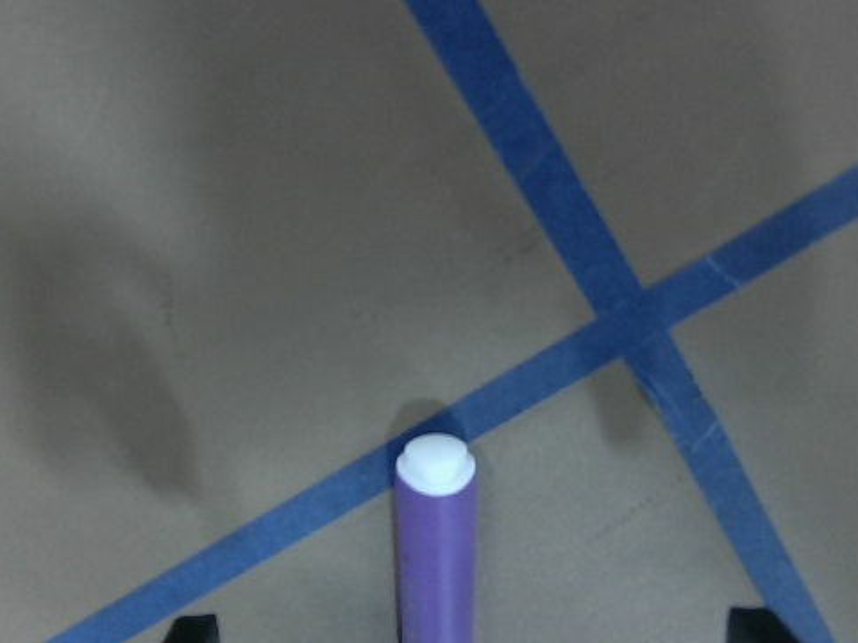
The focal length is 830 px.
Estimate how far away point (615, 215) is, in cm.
15.0
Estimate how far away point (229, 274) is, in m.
0.148
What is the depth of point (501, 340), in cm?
15.9
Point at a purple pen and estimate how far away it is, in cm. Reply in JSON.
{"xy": [437, 488], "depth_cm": 15.6}
